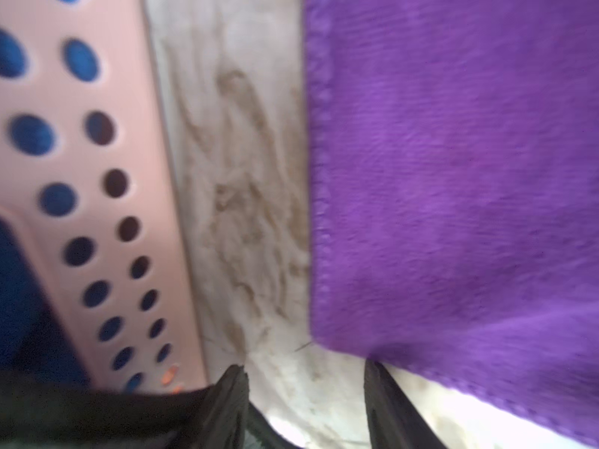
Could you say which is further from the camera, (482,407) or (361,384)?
(361,384)

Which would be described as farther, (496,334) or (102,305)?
(102,305)

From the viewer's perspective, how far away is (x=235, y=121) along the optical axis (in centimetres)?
7.7

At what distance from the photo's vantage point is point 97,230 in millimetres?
79

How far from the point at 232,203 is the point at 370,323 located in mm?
61

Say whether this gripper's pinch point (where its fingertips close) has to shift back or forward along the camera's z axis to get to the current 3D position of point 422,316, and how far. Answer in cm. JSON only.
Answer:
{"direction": "back", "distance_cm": 2.1}

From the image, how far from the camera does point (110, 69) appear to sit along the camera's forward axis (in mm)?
73

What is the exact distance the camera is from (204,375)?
0.146 metres

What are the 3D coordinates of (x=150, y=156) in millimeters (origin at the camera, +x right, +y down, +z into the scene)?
(-51, -22, 88)

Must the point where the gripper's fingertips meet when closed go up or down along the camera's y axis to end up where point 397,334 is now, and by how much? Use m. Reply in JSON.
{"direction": "up", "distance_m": 0.020}

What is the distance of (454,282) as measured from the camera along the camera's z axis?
65mm

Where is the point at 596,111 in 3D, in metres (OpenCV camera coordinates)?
(0.053, -0.019, 0.043)

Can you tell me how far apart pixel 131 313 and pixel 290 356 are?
0.064 m

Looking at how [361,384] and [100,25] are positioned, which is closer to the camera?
[100,25]

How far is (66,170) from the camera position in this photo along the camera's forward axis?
6.9 centimetres

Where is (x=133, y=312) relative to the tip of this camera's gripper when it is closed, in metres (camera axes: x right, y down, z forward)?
(-0.066, -0.022, 0.002)

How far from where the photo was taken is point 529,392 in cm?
6.7

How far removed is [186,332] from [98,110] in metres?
0.094

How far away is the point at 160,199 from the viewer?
3.73 inches

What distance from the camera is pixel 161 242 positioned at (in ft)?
0.328

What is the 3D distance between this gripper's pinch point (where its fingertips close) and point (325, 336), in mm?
15

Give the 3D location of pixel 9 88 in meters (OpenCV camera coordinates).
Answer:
(-0.063, -0.028, 0.058)

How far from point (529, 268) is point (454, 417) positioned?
5.7 cm

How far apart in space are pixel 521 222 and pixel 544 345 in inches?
1.28

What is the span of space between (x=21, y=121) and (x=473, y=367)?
0.433ft
